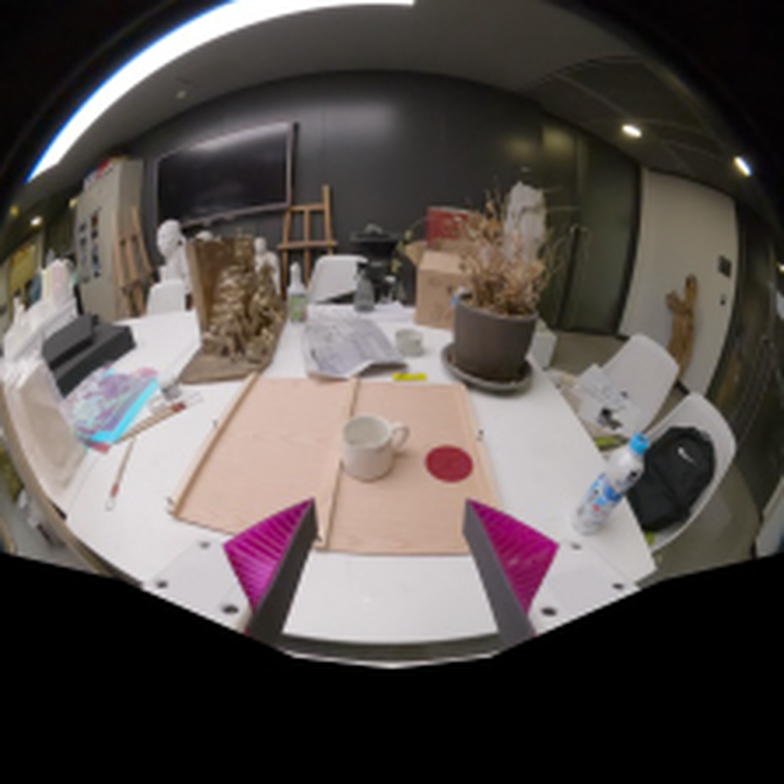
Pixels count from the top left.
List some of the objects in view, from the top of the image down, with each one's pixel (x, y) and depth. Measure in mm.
black television: [222, 176], 1859 mm
cardboard box: [439, 274], 1001 mm
white chair: [330, 278], 1991 mm
plastic water bottle: [295, 292], 1014 mm
white chair: [169, 295], 1694 mm
brown relief sculpture: [239, 306], 748 mm
newspaper: [344, 348], 921 mm
white chair: [642, 369], 1122 mm
newspaper: [600, 400], 1236 mm
wooden board: [278, 442], 580 mm
white mug: [369, 446], 568 mm
red round coaster: [446, 463], 557 mm
plastic water bottle: [624, 467], 333 mm

